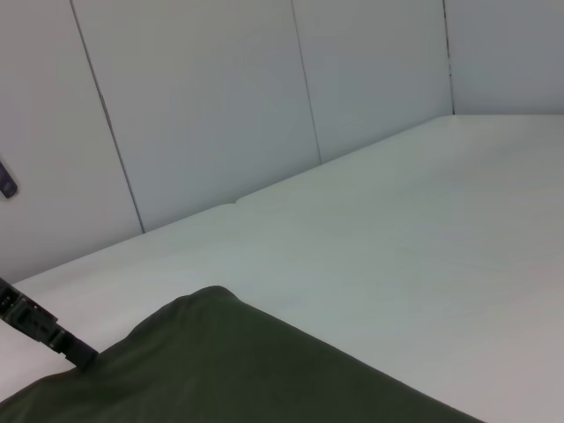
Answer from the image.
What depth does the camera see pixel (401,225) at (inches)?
I'd estimate 27.3 in.
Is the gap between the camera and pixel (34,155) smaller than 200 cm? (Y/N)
Y
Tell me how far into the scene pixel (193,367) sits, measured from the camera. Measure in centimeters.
47.8 cm, roughly.
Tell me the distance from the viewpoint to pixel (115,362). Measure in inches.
Estimated at 20.0 in.
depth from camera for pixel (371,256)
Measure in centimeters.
Maybe 62.1 cm.
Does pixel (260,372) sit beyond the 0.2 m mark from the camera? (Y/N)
Y
